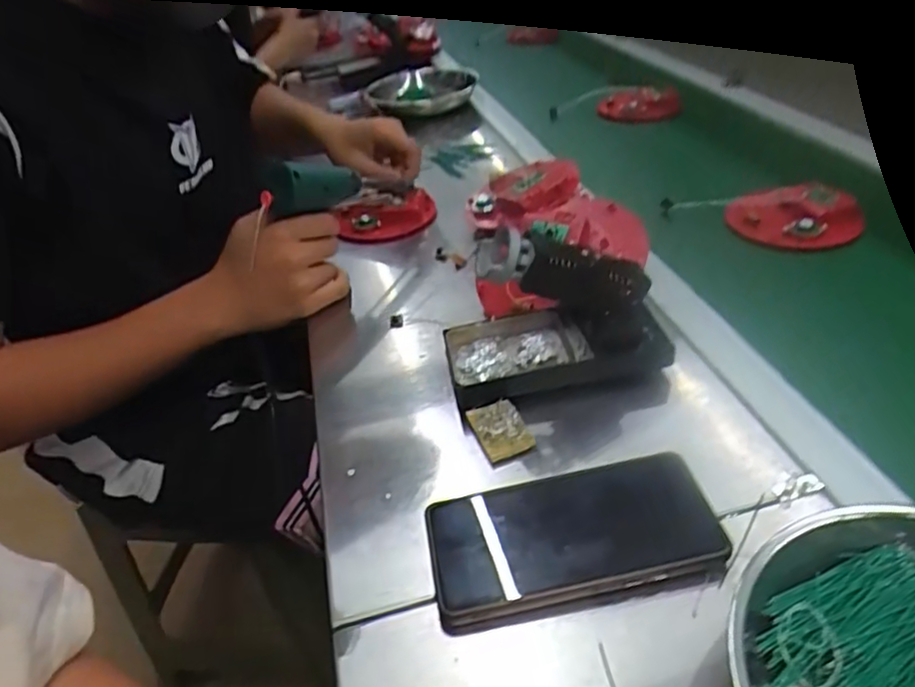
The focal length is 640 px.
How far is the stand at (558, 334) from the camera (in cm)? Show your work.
Edge pixels: (443, 333), (649, 286)
True size ≈ 15.6 cm
Apparent size = √((649 − 443)² + (333 − 286)²) = 211 px
Distance = focal length × true size ÷ apparent size = 640 × 15.6 ÷ 211 = 47.3 cm
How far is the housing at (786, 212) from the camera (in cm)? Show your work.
Edge pixels: (731, 231), (860, 207)
True size ≈ 13.2 cm
Apparent size = √((860 − 731)² + (231 − 207)²) = 131 px
Distance = focal length × true size ÷ apparent size = 640 × 13.2 ÷ 131 = 64.5 cm
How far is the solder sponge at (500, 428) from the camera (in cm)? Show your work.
Edge pixels: (486, 405), (516, 457)
True size ≈ 4.2 cm
Apparent size = √((516 − 486)² + (457 − 405)²) = 60 px
Distance = focal length × true size ÷ apparent size = 640 × 4.2 ÷ 60 = 44.8 cm
